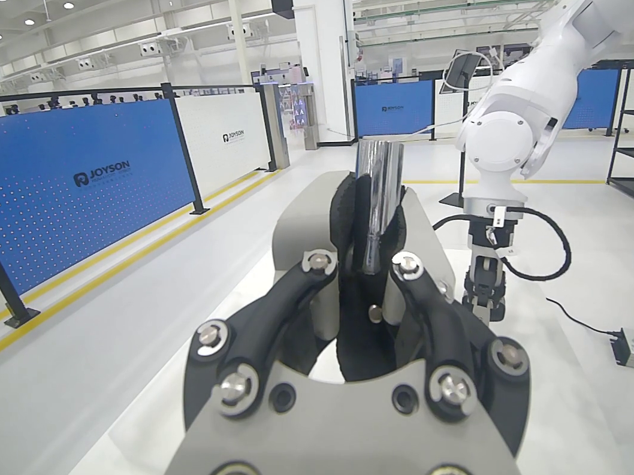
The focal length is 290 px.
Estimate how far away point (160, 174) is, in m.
2.360
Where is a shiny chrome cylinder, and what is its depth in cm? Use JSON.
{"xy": [380, 159], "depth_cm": 10.6}
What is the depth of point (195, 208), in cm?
273.7
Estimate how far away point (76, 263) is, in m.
1.761
